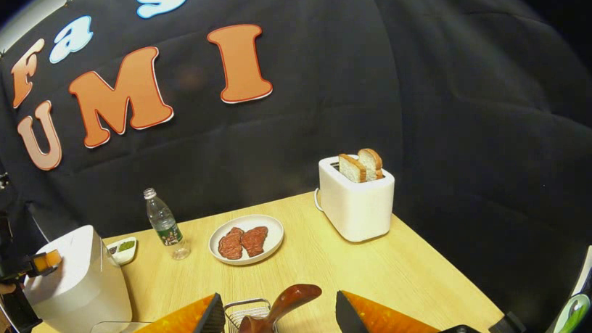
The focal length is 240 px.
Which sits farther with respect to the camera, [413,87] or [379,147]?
[379,147]

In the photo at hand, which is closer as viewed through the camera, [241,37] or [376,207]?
[376,207]

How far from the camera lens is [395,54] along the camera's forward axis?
0.710 m

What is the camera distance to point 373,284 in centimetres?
36.8

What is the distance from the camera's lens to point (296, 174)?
2.650 ft

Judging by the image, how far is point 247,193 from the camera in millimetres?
790

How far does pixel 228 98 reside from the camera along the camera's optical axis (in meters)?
0.671

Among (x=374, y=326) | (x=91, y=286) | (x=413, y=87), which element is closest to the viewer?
(x=374, y=326)

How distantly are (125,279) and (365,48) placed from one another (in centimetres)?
110.8

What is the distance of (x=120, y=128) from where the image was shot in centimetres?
59.4

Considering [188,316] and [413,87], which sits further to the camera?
[413,87]

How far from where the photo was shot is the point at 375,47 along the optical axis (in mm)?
704

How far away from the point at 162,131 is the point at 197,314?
703mm

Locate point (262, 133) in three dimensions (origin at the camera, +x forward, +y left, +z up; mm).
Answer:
(733, 103, 122)

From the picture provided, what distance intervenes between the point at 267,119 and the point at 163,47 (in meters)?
0.444

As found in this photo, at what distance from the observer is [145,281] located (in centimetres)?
42.5

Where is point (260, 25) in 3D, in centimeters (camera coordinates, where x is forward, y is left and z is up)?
(60.5, 9.6, 51.7)

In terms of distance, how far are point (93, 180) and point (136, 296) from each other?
1.739 ft

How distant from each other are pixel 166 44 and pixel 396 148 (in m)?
0.912

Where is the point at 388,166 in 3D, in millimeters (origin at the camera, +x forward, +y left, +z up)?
(878, -368, 8)

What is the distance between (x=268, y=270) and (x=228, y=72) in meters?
0.634

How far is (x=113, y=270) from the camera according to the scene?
1.146ft

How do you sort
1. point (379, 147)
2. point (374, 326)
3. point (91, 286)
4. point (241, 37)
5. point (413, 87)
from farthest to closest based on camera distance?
point (379, 147)
point (413, 87)
point (241, 37)
point (91, 286)
point (374, 326)
